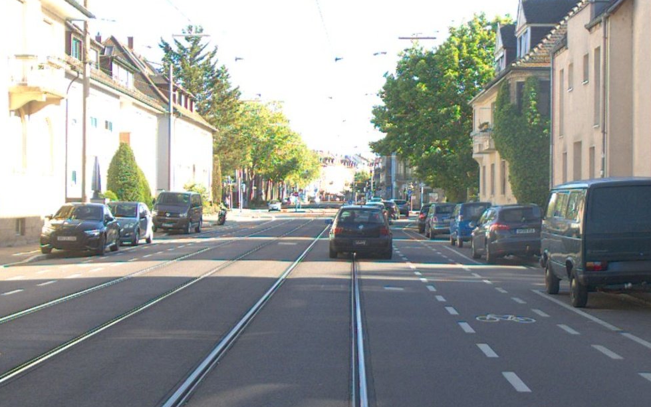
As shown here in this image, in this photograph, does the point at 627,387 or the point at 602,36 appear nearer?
the point at 627,387

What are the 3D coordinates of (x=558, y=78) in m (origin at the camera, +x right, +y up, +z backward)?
(8.06, 4.11, -36.76)

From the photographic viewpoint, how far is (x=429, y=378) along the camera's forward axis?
9571 millimetres

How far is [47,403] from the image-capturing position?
836 cm

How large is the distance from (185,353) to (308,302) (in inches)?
222

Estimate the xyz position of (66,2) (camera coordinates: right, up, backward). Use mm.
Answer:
(-9379, 6921, -39374)

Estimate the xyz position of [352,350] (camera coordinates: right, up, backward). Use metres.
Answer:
(0.29, -1.49, -11.43)

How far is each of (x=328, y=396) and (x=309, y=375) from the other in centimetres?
107

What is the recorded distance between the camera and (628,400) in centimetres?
859

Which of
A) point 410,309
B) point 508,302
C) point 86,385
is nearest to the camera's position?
point 86,385

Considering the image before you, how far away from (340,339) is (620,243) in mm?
5440

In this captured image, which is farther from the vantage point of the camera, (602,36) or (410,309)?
(602,36)

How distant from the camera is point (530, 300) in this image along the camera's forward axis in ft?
58.5

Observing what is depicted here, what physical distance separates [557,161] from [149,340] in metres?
26.9

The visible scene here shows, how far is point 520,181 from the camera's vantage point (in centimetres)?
4527

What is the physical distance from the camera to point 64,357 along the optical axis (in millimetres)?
10720

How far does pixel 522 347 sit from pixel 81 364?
467 cm

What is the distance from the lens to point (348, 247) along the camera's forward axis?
92.6ft

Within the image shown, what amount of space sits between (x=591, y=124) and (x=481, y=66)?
3246 centimetres

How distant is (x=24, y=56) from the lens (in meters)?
36.4

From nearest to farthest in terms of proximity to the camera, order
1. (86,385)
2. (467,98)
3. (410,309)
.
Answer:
(86,385) → (410,309) → (467,98)

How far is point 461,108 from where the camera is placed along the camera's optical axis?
63240 millimetres

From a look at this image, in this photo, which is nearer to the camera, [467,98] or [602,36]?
[602,36]
